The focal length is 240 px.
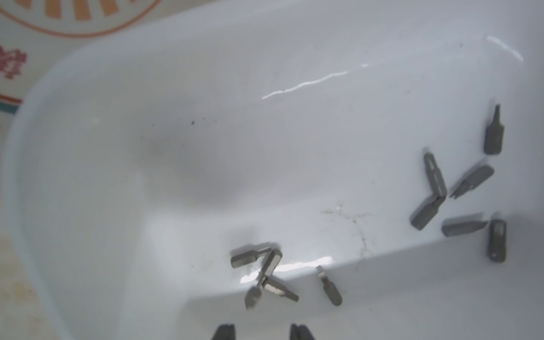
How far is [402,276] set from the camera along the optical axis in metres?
0.153

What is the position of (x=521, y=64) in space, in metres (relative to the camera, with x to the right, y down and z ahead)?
(0.122, -0.048, 0.135)

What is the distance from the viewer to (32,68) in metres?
0.105

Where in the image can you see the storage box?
(200, 77)

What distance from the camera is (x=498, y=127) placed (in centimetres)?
14.1

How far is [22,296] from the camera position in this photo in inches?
5.21

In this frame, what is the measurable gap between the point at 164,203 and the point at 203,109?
5.3cm

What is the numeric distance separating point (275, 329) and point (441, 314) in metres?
0.099

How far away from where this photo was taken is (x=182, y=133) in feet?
0.407

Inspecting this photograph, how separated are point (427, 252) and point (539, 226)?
68mm

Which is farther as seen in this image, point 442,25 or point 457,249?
point 457,249

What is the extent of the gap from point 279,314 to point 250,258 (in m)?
0.042

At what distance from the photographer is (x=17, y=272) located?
13.0 cm

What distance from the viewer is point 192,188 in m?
0.130

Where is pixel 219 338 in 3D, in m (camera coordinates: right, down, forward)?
(-0.018, 0.054, 0.077)

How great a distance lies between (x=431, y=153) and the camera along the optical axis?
0.141 metres

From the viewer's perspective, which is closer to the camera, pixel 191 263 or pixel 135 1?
pixel 135 1
